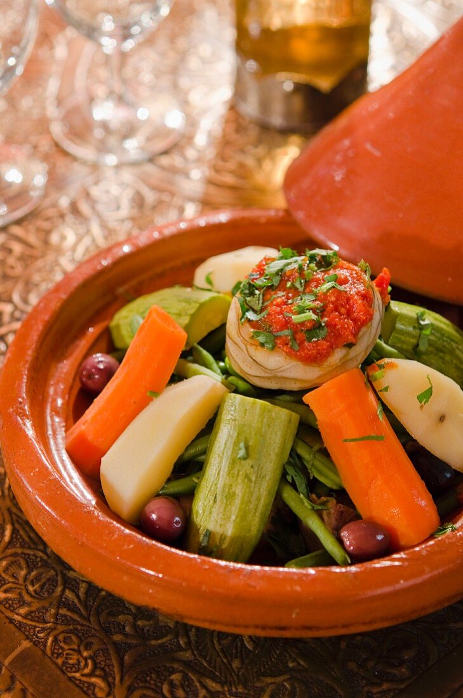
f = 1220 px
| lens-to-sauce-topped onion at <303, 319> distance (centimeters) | 57.4 |
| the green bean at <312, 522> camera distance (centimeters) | 56.9 |
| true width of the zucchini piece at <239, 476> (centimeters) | 3.5 |
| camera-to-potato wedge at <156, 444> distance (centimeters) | 58.5 |
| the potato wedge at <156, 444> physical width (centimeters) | 2.8 |
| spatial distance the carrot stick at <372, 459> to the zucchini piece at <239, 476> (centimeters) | 6.2 |
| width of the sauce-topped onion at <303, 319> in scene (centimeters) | 6.4 |
